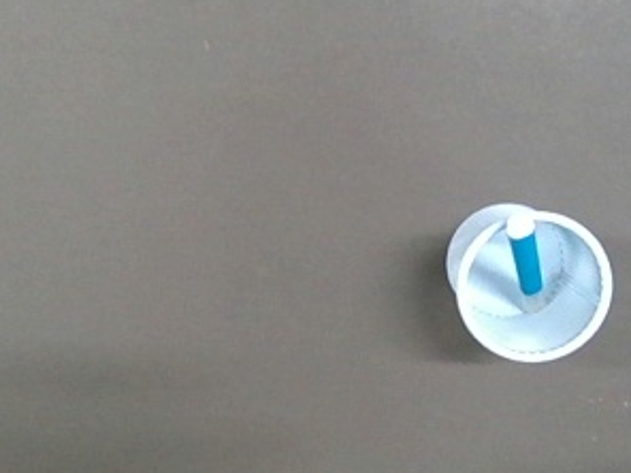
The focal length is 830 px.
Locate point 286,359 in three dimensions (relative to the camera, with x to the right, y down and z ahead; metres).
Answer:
(-0.021, 0.090, 0.599)

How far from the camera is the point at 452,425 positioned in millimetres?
601

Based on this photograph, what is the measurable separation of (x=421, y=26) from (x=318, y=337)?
8.99 inches

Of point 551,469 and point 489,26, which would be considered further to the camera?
point 551,469

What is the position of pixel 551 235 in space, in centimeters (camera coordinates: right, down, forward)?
(15.9, 0.0, 55.8)

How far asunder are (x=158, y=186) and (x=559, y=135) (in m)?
0.281

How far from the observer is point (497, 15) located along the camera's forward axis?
0.560 m

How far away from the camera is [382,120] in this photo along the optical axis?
1.879ft

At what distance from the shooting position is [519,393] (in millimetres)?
596

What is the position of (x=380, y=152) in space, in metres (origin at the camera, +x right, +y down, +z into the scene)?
(0.045, -0.058, 0.576)

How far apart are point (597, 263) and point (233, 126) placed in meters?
0.259

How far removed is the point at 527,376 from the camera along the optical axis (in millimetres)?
594

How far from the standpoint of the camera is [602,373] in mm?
591

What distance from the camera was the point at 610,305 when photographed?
58.4cm

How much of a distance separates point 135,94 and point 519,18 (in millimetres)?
267

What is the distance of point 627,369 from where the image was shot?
0.590 m

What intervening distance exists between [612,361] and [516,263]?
0.481 feet

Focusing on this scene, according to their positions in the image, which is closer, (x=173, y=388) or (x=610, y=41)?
(x=610, y=41)

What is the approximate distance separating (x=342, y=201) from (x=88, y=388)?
235 millimetres

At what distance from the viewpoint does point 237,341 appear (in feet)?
1.966
